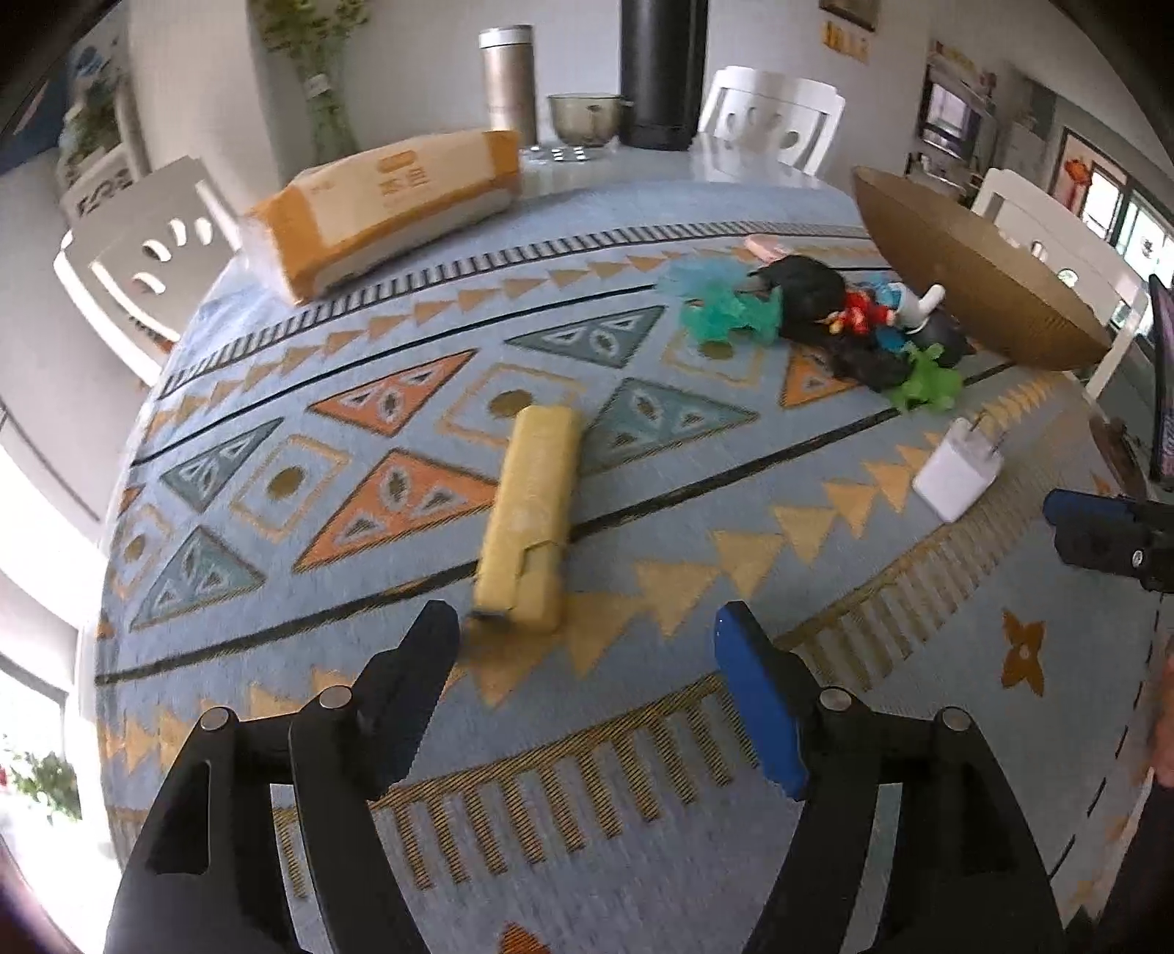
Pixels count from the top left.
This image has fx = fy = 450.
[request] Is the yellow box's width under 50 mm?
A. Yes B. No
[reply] A
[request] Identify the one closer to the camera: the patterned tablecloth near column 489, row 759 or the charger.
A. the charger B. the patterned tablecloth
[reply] B
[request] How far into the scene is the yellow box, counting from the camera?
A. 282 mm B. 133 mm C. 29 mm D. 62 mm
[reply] B
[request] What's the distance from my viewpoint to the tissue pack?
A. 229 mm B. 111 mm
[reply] A
